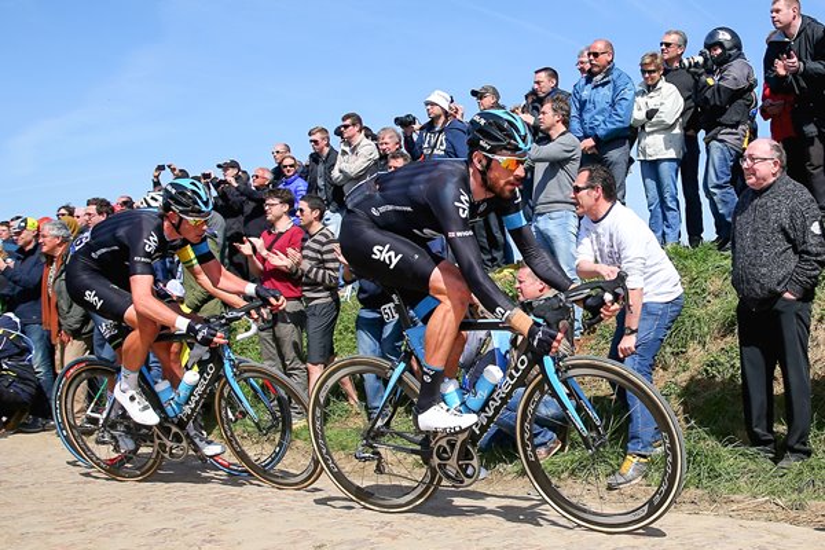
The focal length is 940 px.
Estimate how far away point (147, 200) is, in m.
8.414
